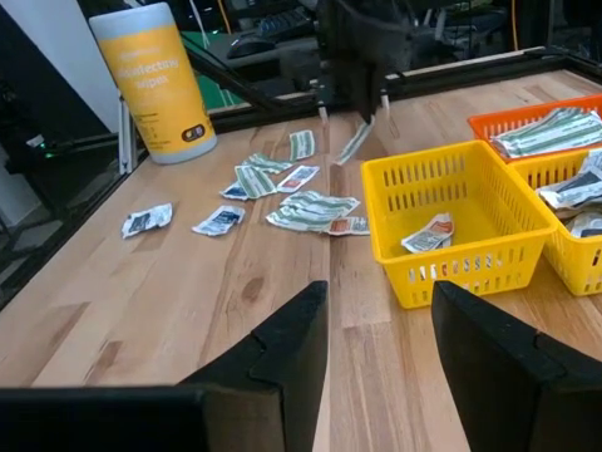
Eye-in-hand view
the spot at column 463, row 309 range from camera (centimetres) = 8
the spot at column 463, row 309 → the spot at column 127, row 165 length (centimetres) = 67
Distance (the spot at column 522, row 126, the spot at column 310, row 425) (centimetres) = 40
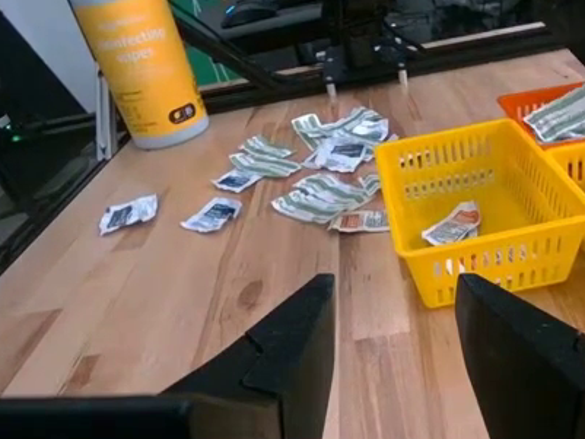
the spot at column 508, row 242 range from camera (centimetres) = 25
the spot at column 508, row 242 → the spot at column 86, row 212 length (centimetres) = 45
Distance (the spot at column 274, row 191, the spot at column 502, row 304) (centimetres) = 40
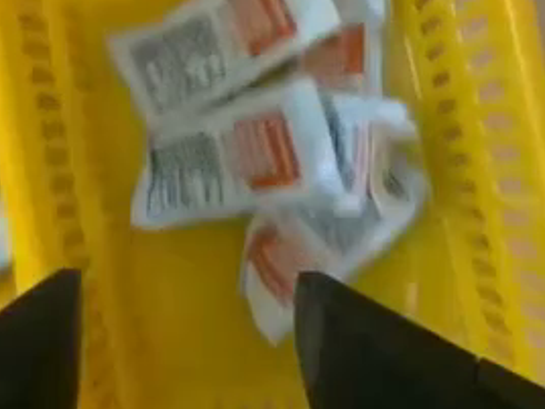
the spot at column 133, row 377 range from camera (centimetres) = 18
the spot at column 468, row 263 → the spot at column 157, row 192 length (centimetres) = 9
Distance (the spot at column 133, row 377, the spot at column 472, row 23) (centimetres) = 12
